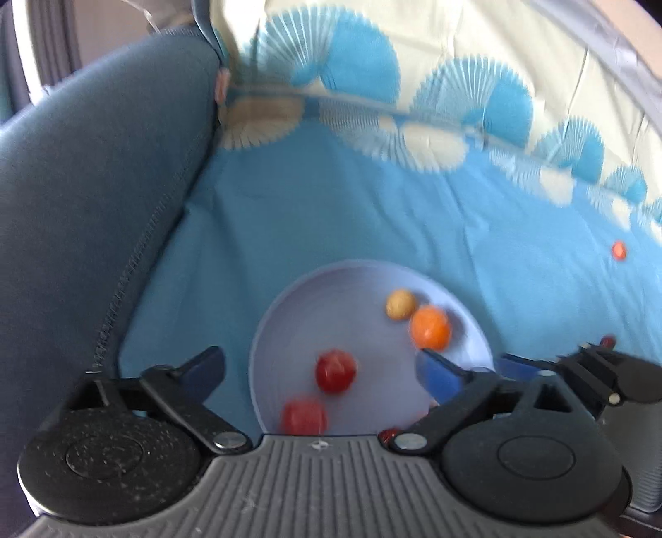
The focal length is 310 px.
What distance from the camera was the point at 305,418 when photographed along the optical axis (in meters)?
0.19

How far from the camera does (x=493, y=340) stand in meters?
0.27

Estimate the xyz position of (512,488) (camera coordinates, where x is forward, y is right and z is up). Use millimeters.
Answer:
(39, 36, -40)

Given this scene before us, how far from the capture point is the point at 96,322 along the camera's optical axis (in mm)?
169

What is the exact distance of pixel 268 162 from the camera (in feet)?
1.27

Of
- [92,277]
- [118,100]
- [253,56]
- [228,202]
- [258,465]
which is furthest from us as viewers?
[253,56]

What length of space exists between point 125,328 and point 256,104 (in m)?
0.40

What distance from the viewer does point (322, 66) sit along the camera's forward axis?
0.41m

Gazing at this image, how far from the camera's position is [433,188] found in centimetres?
40.2

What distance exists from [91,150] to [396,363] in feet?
0.98

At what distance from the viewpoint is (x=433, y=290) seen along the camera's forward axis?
0.873ft

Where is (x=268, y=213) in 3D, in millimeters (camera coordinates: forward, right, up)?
(326, -59, 68)

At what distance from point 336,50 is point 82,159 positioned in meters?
0.40

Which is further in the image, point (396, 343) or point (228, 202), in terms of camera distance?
point (228, 202)

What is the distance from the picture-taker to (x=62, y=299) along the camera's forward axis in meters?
0.14

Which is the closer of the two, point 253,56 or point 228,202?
point 228,202

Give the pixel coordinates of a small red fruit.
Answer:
(620, 250)

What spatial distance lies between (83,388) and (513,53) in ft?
2.22
